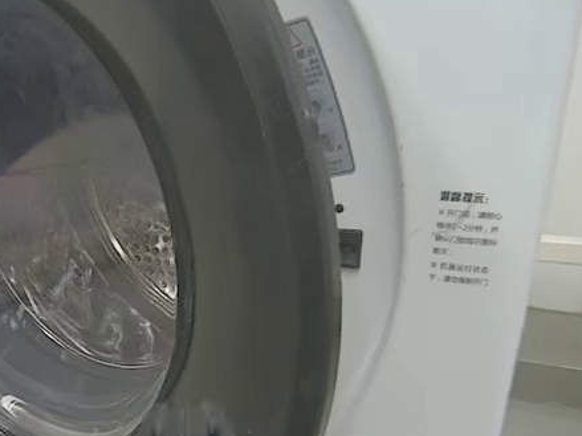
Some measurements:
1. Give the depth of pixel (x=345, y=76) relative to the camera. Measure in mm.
approx. 355 millimeters
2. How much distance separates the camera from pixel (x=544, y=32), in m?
approx. 0.312 meters
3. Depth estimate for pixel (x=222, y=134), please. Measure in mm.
approx. 280 millimeters
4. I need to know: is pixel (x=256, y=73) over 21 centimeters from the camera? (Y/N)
Y
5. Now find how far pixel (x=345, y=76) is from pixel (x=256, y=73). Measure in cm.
approx. 9.6 centimeters
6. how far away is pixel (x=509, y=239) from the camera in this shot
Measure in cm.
approx. 33.1 centimeters
